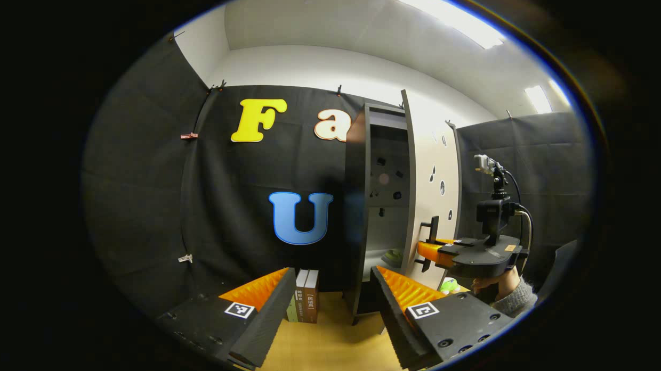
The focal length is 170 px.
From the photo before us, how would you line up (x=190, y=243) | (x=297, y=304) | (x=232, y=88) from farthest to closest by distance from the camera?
1. (x=232, y=88)
2. (x=190, y=243)
3. (x=297, y=304)

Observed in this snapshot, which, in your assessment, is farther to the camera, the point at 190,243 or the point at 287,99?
the point at 287,99

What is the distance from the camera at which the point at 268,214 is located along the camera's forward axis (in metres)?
0.80

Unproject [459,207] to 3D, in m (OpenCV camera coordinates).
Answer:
(0.464, 0.086, 0.484)

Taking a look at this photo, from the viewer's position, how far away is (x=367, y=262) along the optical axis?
62.1cm

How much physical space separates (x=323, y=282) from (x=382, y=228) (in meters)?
0.51

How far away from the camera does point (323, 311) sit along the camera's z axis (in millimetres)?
584

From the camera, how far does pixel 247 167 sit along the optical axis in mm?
778

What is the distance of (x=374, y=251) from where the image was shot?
2.491 ft

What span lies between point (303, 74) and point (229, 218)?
1121mm

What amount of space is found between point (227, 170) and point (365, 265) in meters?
0.81

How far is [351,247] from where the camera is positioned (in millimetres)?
571

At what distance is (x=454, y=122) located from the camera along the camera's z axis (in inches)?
49.15

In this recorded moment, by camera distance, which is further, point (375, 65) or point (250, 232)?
point (375, 65)

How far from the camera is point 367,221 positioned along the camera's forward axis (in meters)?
0.47

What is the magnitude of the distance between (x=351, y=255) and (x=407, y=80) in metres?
1.67

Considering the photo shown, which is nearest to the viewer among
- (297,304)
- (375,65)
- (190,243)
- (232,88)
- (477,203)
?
(297,304)

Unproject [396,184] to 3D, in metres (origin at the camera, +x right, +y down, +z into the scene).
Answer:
(0.338, -0.004, 0.823)

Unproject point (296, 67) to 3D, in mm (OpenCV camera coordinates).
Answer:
(-245, -958, 921)

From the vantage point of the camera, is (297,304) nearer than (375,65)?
Yes

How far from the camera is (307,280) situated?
0.54m

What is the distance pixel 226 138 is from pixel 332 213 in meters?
0.73

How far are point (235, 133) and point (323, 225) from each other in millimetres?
727
